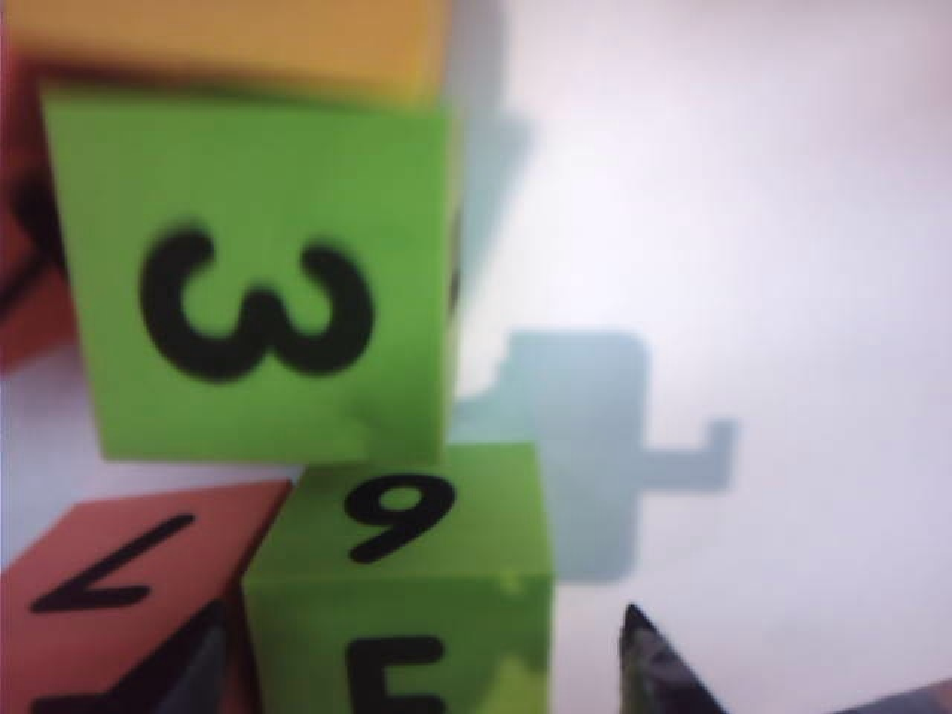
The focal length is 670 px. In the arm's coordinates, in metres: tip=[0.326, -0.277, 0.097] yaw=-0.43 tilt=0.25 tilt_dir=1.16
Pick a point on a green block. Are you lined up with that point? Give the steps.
Green block: pixel (397, 583)
Spot straight below the gripper: (435, 548)
Offset right in the image ~ -0.005 m
Offset up in the image ~ -0.003 m
Image right, in the arm's axes = (cos(yaw), sin(yaw)) = (cos(-0.43), sin(-0.43)) = (0.909, -0.417)
Image up, in the arm's axes = (-sin(yaw), cos(yaw)) = (0.417, 0.909)
Move = offset right * image right + offset up * image up = -0.005 * (0.909, -0.417) + (-0.003) * (0.417, 0.909) = (-0.006, -0.001) m
Target = tip + move = (0.326, -0.277) + (-0.006, -0.001) = (0.320, -0.278) m
Length of the move = sqrt((-0.006)**2 + (-0.001)**2) = 0.006 m
Lined up (within 0.02 m)? 0.006 < 0.02, so yes
